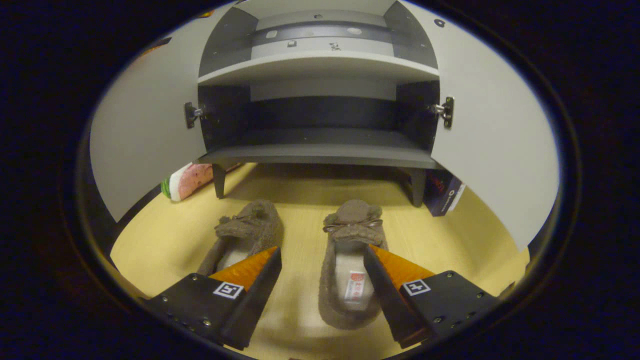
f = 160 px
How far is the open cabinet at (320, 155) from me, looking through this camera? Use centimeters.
Somewhere near 26.0 cm.
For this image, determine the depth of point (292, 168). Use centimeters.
The depth is 49.7 cm.
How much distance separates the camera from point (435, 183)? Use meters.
I'd estimate 0.281 m.
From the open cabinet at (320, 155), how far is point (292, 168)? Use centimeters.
The distance is about 25.4 cm.
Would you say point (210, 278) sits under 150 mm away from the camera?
Yes
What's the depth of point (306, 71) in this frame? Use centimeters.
Its depth is about 29.0 cm.
